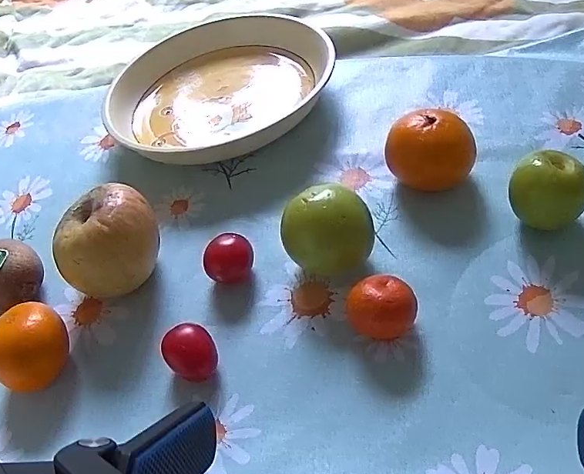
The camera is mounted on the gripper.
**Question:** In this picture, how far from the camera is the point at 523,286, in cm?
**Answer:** 32.6 cm

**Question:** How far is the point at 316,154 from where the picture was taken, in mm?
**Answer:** 432 mm

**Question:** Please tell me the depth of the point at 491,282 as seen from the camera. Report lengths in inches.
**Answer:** 13.1 in

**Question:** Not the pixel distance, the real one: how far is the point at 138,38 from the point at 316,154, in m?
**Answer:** 0.728 m

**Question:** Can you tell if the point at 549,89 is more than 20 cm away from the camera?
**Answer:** yep

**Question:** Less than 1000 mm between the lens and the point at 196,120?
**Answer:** yep

